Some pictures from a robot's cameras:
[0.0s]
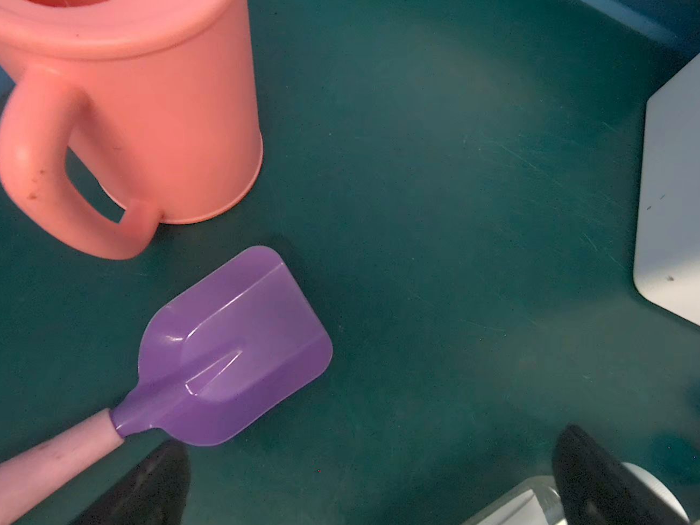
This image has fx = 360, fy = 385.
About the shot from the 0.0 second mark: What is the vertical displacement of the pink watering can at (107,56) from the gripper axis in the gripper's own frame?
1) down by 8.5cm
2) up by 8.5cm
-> 2
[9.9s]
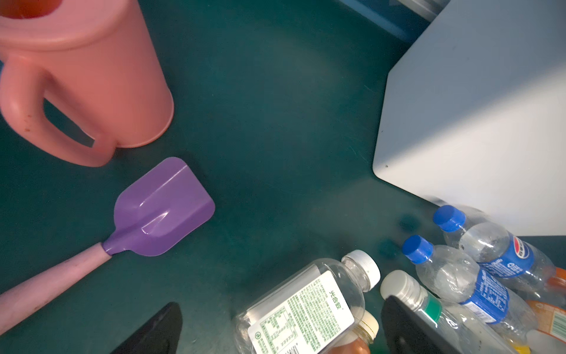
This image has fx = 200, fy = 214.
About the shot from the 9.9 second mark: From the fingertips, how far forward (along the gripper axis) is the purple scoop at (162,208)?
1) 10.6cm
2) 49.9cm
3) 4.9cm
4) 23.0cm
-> 1
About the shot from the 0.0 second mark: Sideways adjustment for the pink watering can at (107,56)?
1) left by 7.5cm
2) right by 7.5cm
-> 1
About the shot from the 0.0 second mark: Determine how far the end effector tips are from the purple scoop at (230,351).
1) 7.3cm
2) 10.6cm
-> 2
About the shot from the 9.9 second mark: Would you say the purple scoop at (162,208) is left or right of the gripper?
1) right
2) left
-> 2
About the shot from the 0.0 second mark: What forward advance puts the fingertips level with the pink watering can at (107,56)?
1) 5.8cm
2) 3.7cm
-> 1
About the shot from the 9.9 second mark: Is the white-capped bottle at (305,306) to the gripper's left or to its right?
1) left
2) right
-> 2
